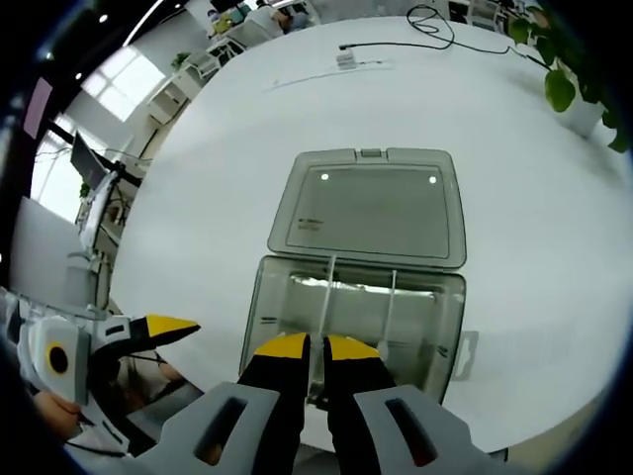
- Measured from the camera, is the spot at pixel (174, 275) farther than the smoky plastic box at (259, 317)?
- Yes.
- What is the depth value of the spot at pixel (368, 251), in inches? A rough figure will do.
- 6in.
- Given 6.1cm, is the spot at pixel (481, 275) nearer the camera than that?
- No.
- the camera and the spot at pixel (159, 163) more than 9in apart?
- Yes.
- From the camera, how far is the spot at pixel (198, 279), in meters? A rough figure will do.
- 0.26m.
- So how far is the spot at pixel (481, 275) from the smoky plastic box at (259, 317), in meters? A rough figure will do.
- 0.21m.
